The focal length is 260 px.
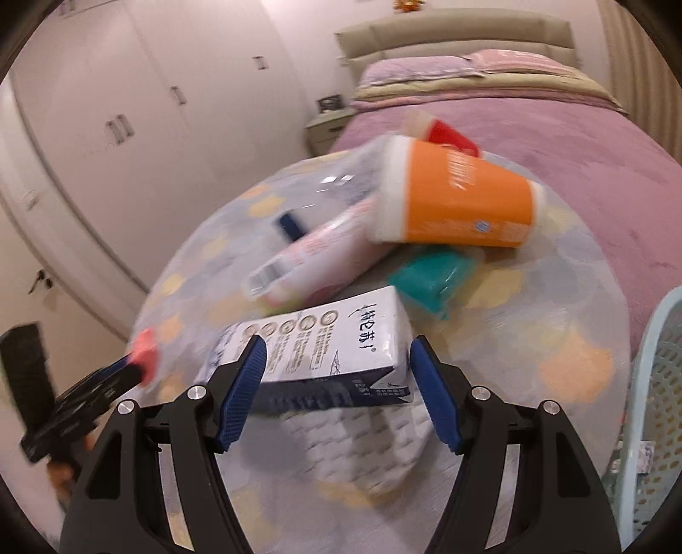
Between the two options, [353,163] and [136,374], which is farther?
[353,163]

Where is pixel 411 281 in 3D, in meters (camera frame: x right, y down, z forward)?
(0.045, 0.002, 0.163)

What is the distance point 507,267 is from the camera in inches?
6.45

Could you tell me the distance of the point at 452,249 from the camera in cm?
16.5

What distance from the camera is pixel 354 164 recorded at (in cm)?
23.4

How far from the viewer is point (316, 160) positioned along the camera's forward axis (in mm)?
406

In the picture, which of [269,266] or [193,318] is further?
[193,318]

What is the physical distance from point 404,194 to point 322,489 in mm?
179

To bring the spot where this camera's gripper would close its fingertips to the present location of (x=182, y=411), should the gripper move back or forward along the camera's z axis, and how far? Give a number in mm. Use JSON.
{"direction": "back", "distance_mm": 68}

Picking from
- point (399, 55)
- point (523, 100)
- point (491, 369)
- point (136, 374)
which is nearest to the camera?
point (491, 369)

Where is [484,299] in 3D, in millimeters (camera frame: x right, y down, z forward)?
(97, 15, 158)

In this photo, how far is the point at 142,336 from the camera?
0.615 ft

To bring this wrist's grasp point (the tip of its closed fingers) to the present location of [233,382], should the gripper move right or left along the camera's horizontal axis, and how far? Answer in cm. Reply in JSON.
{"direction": "left", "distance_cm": 3.8}

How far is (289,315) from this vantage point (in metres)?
0.162

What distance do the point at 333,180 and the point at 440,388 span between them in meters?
0.207

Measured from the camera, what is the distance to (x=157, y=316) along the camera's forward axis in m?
0.304

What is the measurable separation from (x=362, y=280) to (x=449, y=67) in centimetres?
153.2

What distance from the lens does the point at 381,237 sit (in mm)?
154

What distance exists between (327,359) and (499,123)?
3.442ft

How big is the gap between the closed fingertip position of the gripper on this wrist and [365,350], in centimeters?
1.4

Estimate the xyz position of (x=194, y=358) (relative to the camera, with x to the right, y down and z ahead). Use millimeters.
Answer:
(-147, 81, 226)

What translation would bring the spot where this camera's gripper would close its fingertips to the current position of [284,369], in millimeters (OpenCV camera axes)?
(-31, 12, 3)

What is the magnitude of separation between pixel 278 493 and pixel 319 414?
0.217 ft

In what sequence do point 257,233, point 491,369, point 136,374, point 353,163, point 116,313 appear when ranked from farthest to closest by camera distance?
point 116,313 > point 257,233 > point 353,163 > point 136,374 > point 491,369

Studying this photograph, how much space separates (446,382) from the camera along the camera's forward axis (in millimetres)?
79

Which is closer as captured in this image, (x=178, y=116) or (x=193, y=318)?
(x=193, y=318)

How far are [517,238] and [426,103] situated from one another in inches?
52.98
